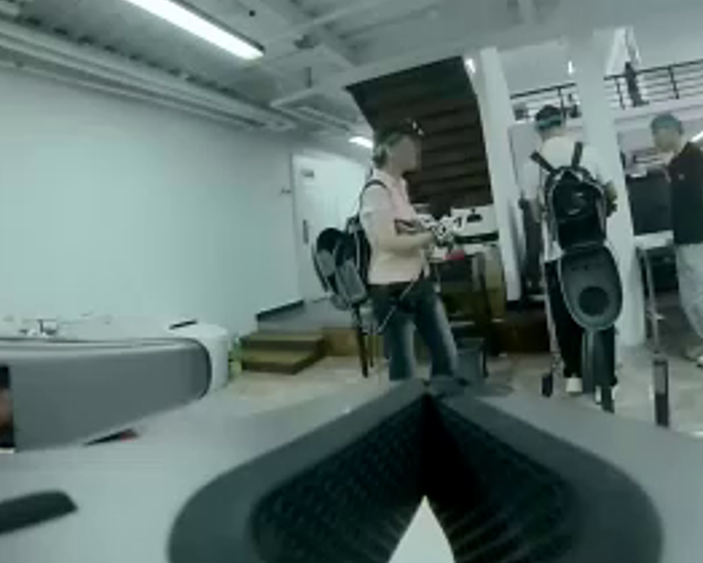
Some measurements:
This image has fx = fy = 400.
<question>Could you estimate how far the spot at pixel (320,4) is from the camera? Answer in a sentence.</question>
<answer>The camera is separated from the spot at pixel (320,4) by 8.3 feet.</answer>
<question>Is the spot at pixel (167,143) more remote from the camera than the spot at pixel (693,256)? Return a boolean.</question>
<answer>True</answer>
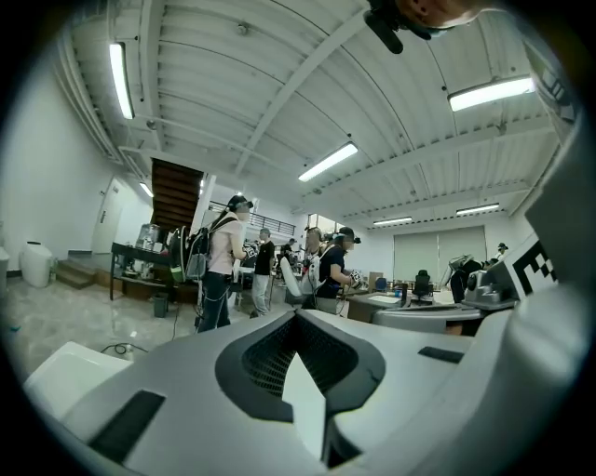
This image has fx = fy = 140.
<question>Could you estimate how far the spot at pixel (327,298) is from the camera? Answer in a sentence.</question>
<answer>The camera is separated from the spot at pixel (327,298) by 4.2 feet.</answer>
<question>Is the spot at pixel (250,129) more remote from the camera than the spot at pixel (421,293)? Return a boolean.</question>
<answer>False</answer>
